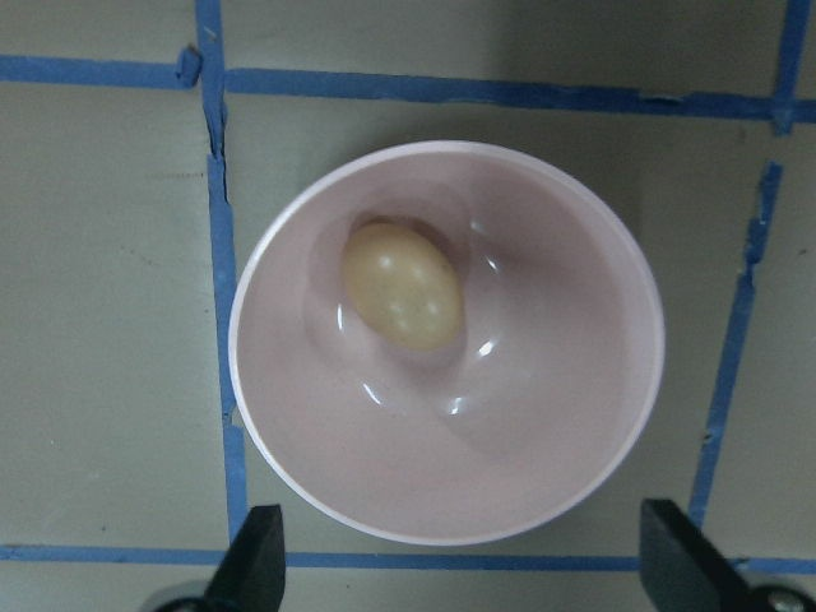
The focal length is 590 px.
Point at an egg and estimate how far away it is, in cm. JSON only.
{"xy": [403, 287], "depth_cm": 22.5}
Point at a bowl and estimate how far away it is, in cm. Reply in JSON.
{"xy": [468, 440], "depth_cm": 25.9}
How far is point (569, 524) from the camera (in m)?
0.305
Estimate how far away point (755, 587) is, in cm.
32.4
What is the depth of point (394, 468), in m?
0.245
